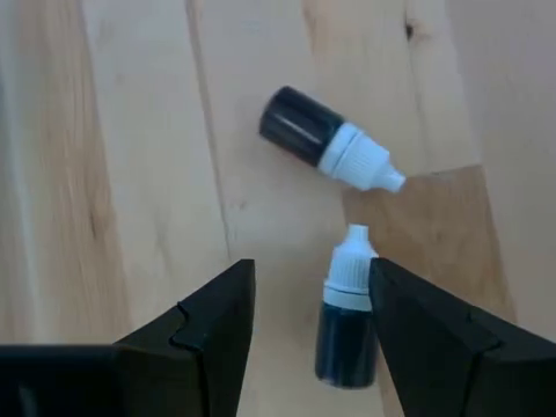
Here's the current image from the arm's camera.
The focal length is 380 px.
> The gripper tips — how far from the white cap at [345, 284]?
It measures 1.0 cm.
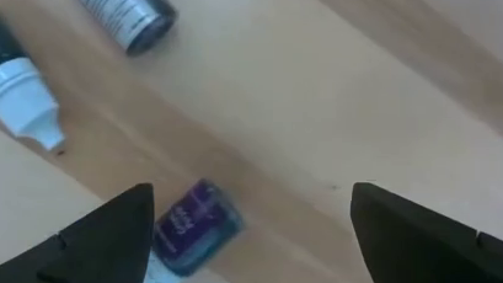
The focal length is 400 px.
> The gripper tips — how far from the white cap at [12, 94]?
It measures 7.1 cm.
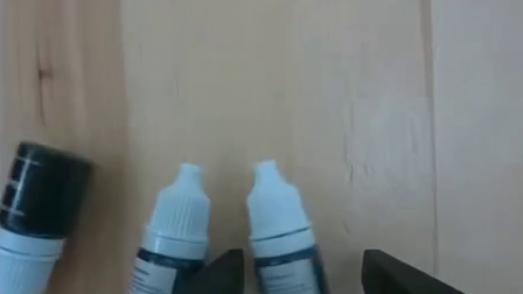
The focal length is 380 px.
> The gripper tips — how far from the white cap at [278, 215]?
It measures 2.0 cm.
